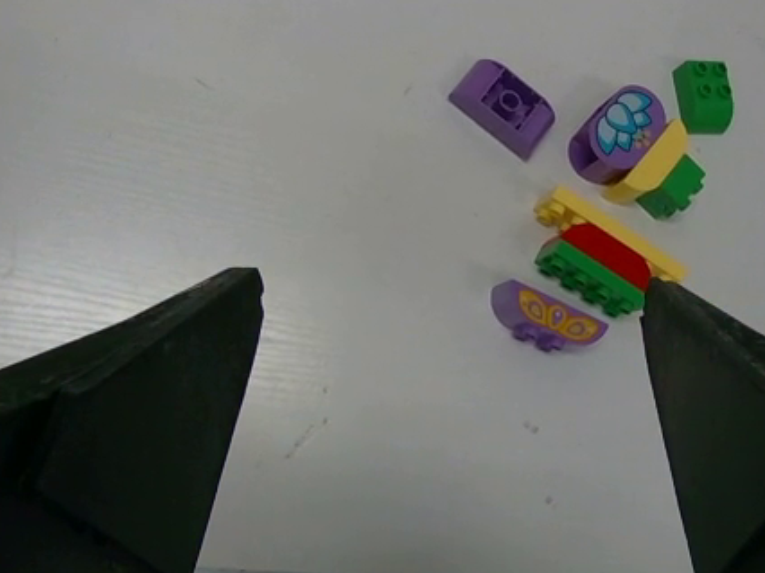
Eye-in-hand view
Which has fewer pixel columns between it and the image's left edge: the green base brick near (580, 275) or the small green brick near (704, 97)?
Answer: The green base brick.
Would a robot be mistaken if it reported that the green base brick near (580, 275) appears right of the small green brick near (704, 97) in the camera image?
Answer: Yes.
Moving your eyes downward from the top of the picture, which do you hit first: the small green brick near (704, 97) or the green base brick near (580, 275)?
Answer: The small green brick.
